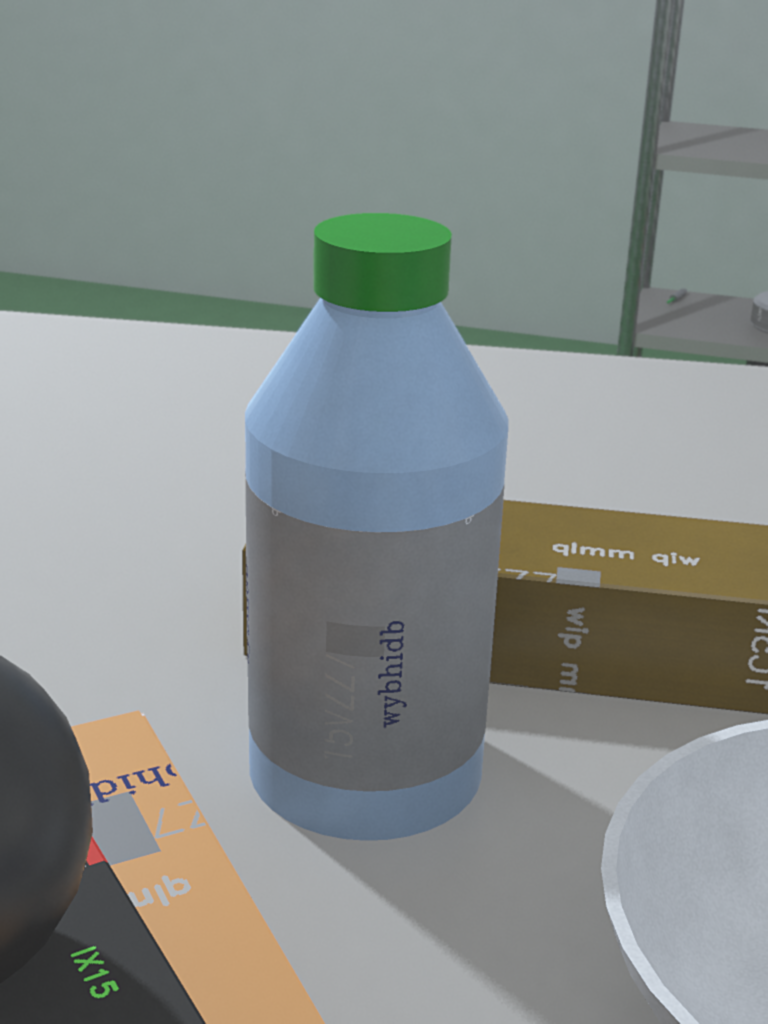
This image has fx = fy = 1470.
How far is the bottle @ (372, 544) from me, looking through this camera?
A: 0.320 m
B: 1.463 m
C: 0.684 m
A
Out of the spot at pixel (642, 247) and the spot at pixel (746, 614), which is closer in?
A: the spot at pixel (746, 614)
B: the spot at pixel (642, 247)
A
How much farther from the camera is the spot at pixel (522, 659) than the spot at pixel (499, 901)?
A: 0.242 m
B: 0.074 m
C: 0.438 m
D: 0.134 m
B
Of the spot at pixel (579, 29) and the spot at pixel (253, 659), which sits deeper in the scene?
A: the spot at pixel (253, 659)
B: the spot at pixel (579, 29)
B
